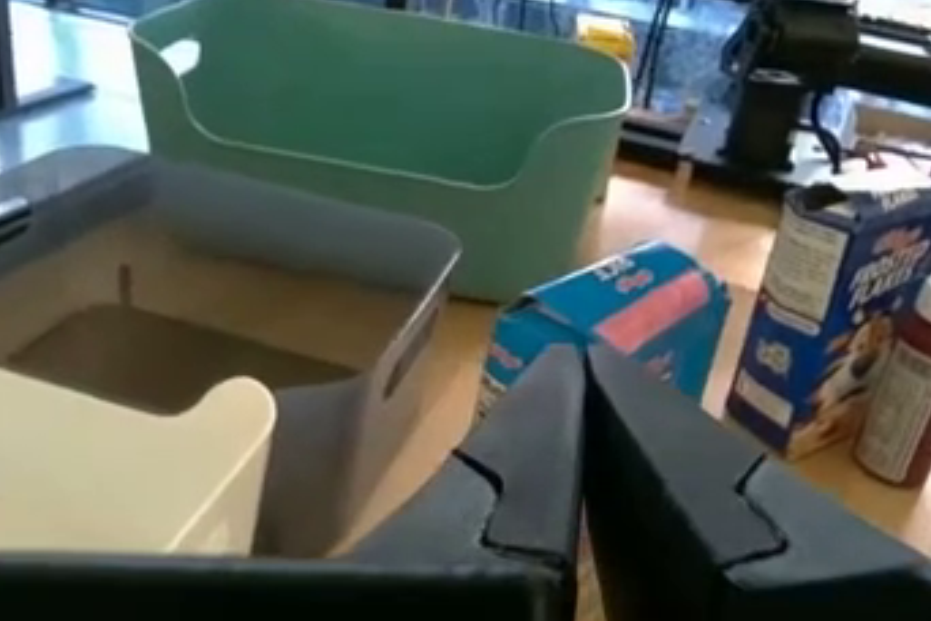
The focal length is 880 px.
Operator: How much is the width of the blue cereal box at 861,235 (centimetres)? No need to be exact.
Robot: 6cm
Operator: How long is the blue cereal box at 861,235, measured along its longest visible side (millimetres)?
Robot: 134mm
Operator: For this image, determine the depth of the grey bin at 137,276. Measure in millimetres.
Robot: 440mm
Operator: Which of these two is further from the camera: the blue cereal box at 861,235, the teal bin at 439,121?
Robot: the teal bin
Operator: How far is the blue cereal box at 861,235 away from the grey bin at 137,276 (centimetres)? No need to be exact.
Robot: 34cm
